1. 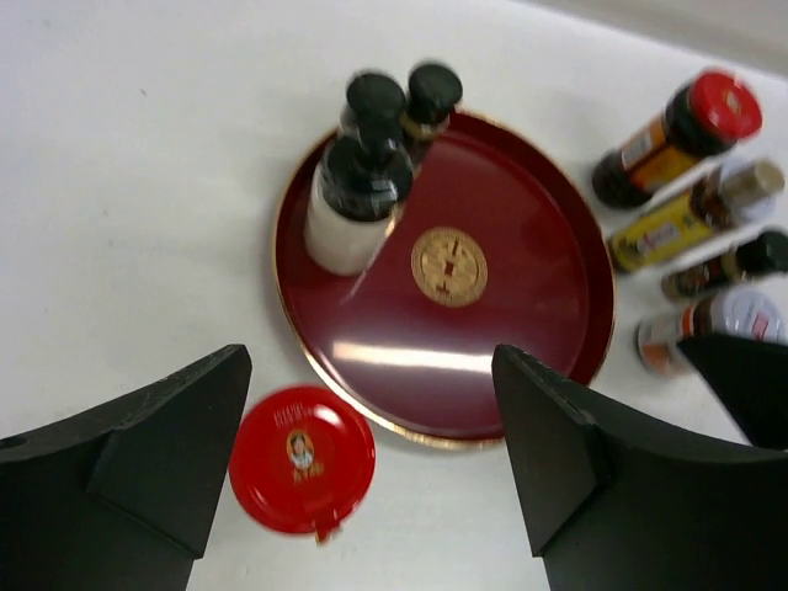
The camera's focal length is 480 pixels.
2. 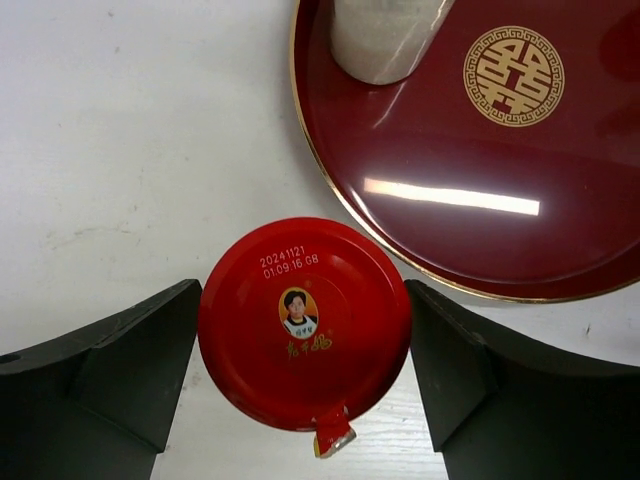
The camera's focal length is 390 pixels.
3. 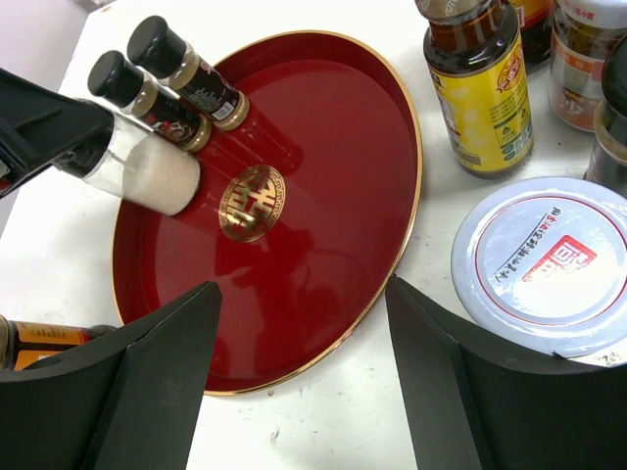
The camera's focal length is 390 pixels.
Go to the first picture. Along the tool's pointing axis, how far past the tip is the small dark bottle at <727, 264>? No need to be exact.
I'd say 208 mm.
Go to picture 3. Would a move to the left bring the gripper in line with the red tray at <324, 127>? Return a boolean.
false
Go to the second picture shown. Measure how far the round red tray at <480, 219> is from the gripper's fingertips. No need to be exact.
161 mm from the fingertips.
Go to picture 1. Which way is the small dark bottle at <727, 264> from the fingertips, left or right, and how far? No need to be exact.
304 mm right to line up with the small dark bottle at <727, 264>.
